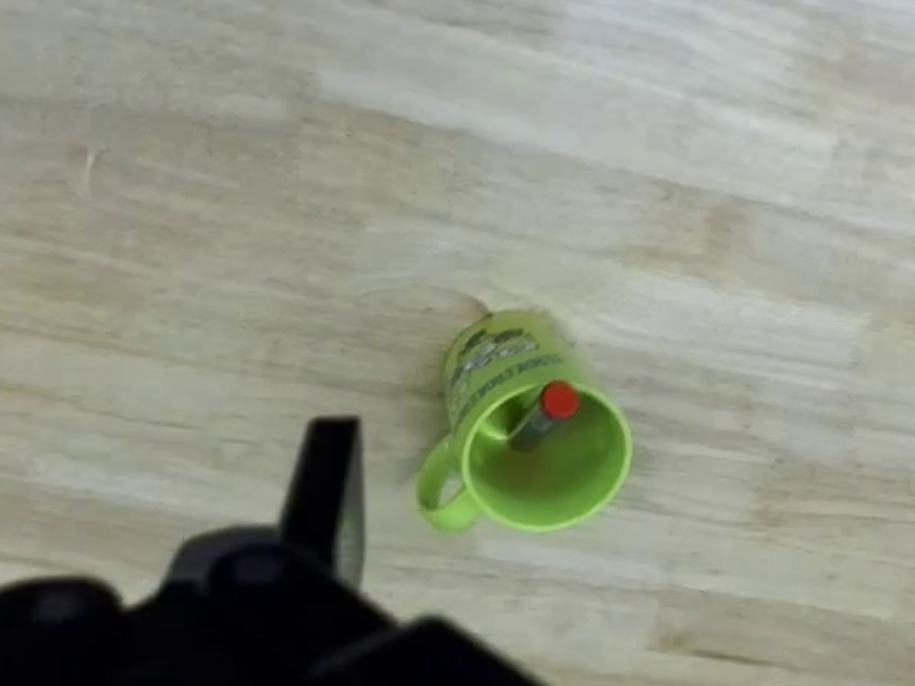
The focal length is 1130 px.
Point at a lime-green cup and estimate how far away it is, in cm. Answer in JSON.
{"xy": [565, 473], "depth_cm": 59.4}
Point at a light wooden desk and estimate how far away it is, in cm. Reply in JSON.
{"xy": [86, 278], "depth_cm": 58.9}
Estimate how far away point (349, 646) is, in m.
0.099
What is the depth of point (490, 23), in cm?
56.4
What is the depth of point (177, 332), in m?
0.607
